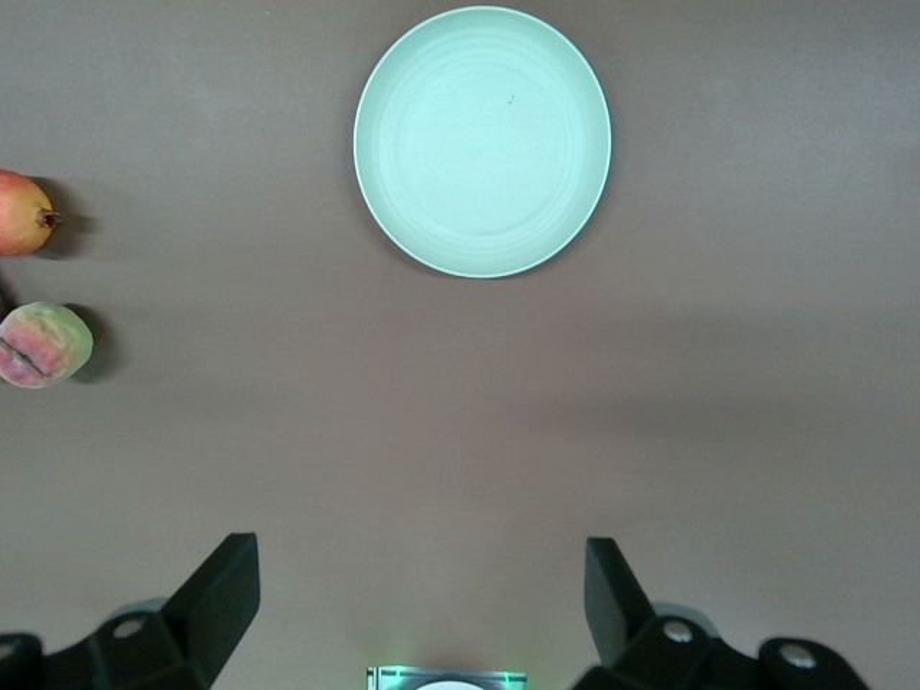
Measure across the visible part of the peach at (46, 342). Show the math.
Physical size ≈ 7.7 cm
Edge pixels: (46, 304), (46, 385)
Apparent size = 385 - 304 = 81 px
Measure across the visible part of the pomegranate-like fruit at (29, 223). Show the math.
Physical size ≈ 6.3 cm
Edge pixels: (29, 180), (29, 252)
Apparent size = 252 - 180 = 72 px
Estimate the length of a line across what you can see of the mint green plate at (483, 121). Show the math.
Physical size ≈ 22.6 cm
Edge pixels: (354, 142), (610, 142)
Apparent size = 610 - 354 = 256 px
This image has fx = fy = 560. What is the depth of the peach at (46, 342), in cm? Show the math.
Depth = focal length · physical size / apparent size = 560 · 7.7 / 81 = 53.2 cm
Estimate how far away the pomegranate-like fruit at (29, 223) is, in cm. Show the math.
Depth = focal length · physical size / apparent size = 560 · 6.3 / 72 = 49.0 cm
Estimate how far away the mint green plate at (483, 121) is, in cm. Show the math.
Depth = focal length · physical size / apparent size = 560 · 22.6 / 256 = 49.4 cm
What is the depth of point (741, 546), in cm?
62.7
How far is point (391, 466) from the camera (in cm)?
60.4
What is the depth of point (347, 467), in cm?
60.5
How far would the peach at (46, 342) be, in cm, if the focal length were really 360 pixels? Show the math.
Depth = focal length · physical size / apparent size = 360 · 7.7 / 81 = 34.2 cm
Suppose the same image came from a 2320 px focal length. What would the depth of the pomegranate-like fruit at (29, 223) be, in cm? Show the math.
Depth = focal length · physical size / apparent size = 2320 · 6.3 / 72 = 203.0 cm
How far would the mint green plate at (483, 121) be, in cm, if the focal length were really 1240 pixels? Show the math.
Depth = focal length · physical size / apparent size = 1240 · 22.6 / 256 = 109.5 cm
